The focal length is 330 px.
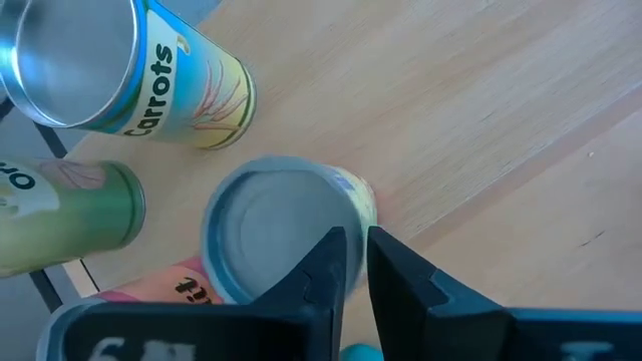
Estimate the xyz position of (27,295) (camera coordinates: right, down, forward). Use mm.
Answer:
(-1482, 557, 1608)

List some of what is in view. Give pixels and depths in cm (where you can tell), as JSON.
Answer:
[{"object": "pale green tin", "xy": [71, 216], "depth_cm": 18.7}, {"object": "silvery-topped tin", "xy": [270, 225]}]

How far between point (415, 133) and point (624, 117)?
0.239 m

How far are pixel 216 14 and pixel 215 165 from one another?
0.102 metres

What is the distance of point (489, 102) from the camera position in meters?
0.180

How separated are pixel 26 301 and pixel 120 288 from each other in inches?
81.83

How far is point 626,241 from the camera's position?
11.41 inches

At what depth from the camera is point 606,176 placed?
29.2 centimetres

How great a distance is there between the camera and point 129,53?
123mm

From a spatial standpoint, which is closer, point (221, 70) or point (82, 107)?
point (82, 107)

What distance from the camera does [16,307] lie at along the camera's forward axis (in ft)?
5.337

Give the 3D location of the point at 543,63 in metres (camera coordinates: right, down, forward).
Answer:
(0.118, -0.065, 0.173)

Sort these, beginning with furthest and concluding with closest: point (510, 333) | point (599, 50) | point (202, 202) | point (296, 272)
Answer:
point (202, 202), point (599, 50), point (296, 272), point (510, 333)

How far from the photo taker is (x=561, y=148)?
30.1cm

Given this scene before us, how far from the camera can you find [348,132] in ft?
0.652

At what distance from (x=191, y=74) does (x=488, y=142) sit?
0.159 m

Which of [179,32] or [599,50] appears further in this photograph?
[599,50]

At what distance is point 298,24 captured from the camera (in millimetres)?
205
